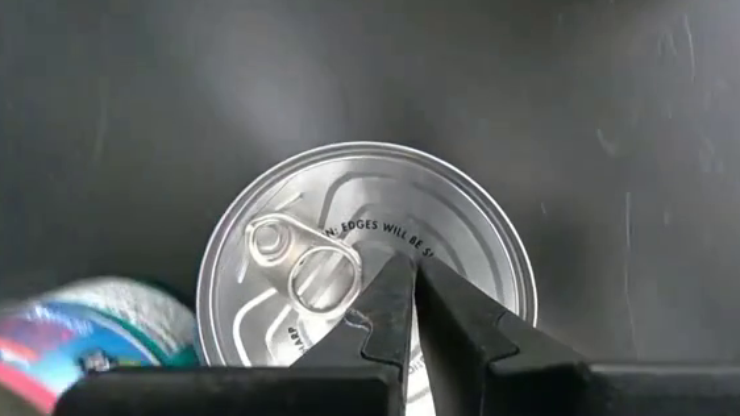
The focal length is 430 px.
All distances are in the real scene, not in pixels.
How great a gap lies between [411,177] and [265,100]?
0.180 ft

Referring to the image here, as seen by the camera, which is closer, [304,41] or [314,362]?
[314,362]

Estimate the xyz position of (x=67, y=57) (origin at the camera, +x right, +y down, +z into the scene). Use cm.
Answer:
(-9.8, -4.9, 14.0)

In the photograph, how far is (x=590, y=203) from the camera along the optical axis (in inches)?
5.10

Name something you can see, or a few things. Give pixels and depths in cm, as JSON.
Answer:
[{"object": "silver-lidded tin", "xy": [356, 256], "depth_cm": 11.5}]

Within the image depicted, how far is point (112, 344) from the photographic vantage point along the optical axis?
0.365 feet

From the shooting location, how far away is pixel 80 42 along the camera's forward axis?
13.9 centimetres

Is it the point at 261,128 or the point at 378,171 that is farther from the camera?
the point at 261,128

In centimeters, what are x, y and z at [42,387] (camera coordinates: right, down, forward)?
(-7.0, 3.8, 9.3)

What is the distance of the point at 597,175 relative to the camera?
0.13 metres

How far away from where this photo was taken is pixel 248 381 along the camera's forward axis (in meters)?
0.04

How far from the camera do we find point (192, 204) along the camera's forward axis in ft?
0.46

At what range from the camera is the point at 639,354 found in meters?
0.13

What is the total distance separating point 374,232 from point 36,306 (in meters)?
0.09

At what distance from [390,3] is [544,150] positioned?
65 mm

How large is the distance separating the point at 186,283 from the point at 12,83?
8.7cm

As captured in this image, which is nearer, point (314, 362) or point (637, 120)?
point (314, 362)

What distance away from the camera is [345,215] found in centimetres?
11.6
